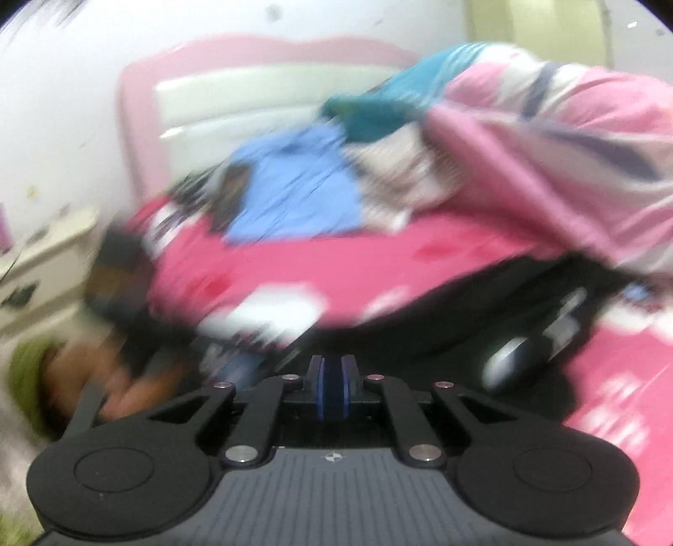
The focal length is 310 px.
As the crow flies, the pink headboard at (261,67) to point (540,216) is 101.6 cm.
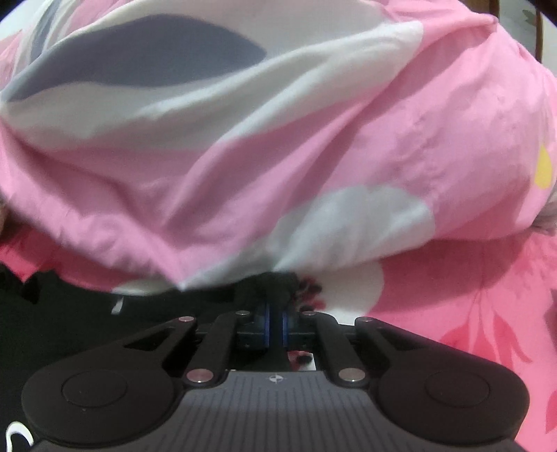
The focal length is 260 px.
As the crow flies, the quilt at (278,138) to the flower-printed pink sheet at (469,313) is 20.2 cm.
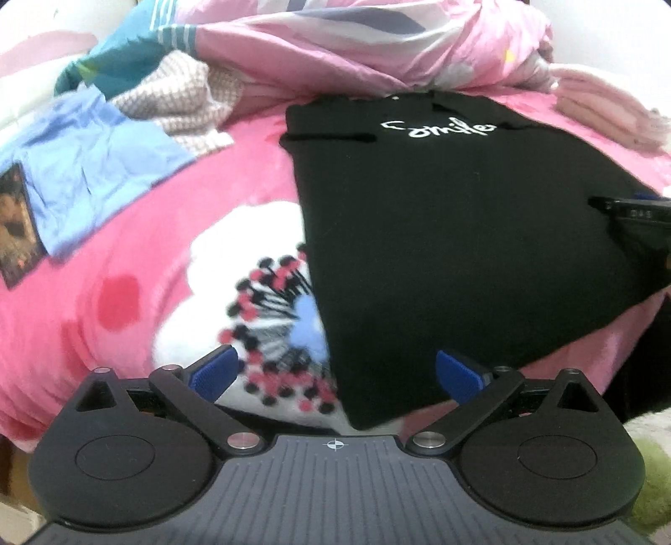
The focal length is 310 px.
As the crow flies, point (321,341) to the black T-shirt at (440,210) is 13.1 cm.
